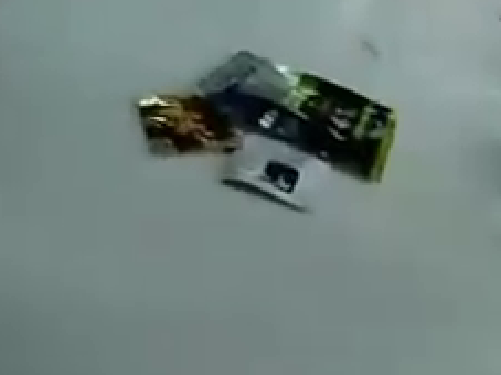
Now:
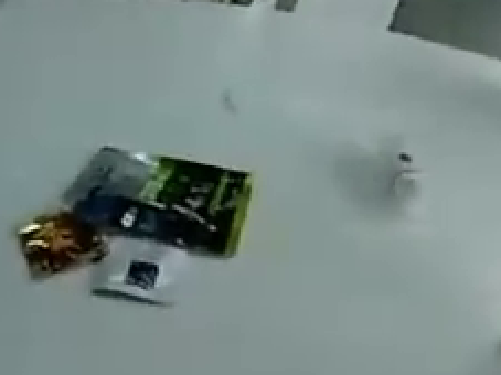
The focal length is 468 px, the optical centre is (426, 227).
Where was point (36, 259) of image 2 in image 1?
[157, 135]
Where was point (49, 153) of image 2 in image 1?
[180, 43]
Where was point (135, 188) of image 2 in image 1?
[277, 94]
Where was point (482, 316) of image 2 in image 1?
out of view
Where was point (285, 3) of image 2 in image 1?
out of view
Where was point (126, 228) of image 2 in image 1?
[264, 128]
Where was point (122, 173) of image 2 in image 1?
[262, 77]
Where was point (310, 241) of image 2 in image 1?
[453, 188]
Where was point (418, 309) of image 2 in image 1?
out of view
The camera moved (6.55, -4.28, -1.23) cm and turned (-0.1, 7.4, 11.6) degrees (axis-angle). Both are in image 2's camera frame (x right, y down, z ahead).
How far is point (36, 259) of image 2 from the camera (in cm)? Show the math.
In image 1: (157, 135)
Lens distortion: too large to triangulate
Depth by eye ≈ 24.7 cm
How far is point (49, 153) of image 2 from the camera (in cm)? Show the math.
In image 1: (180, 43)
Lens distortion: too large to triangulate
Depth by eye ≈ 33.3 cm
